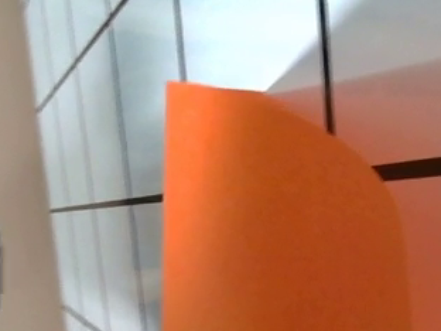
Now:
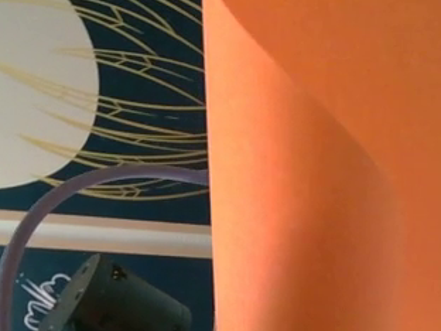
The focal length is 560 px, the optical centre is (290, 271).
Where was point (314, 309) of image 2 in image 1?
moved
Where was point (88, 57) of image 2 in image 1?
out of view
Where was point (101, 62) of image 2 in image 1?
out of view
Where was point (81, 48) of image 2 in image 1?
out of view
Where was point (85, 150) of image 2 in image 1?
out of view
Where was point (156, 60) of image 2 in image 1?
out of view
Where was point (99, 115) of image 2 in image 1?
out of view
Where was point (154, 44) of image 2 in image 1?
out of view
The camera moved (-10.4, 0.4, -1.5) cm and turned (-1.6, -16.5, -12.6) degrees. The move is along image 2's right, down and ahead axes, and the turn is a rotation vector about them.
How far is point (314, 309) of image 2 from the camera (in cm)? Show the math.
In image 1: it moved, so can't triangulate
Estimated depth ≈ 5.7 cm
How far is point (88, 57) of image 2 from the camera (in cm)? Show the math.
In image 1: out of view, so can't triangulate
Estimated depth ≈ 65.8 cm
